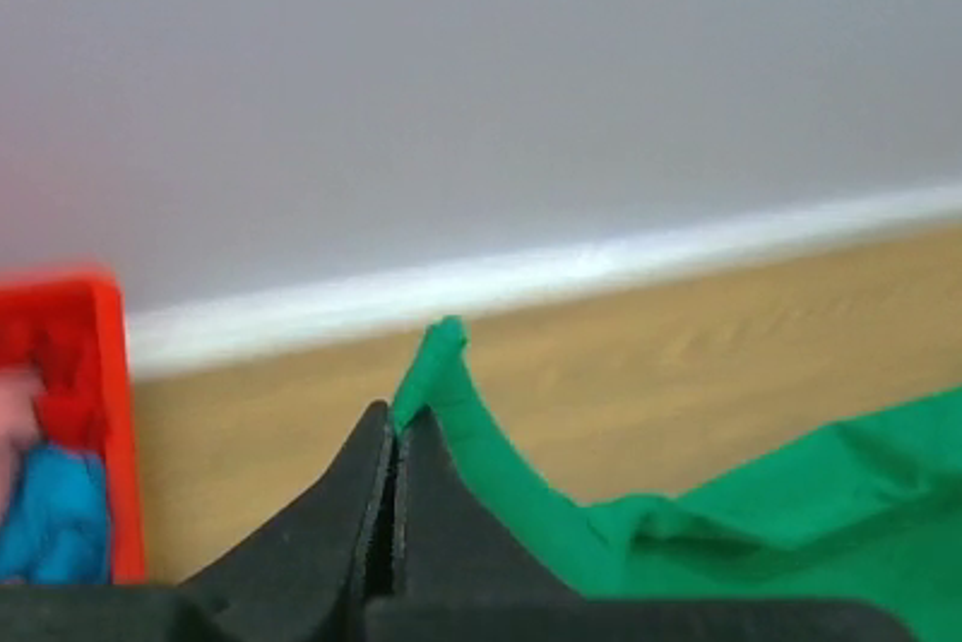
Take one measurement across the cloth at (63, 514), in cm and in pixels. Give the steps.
Physical span: about 4.7 cm
Edges: (5, 512), (109, 517)
Span in pixels = sqrt((109 - 5)^2 + (517 - 512)^2) = 104 px
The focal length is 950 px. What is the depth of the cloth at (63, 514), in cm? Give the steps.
Depth = focal length * physical span / span in pixels = 950 * 4.7 / 104 = 42.9 cm
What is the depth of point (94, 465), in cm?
42.5
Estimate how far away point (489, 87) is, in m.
0.536
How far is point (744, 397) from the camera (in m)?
0.592
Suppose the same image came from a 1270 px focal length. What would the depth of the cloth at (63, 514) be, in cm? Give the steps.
Depth = focal length * physical span / span in pixels = 1270 * 4.7 / 104 = 57.4 cm
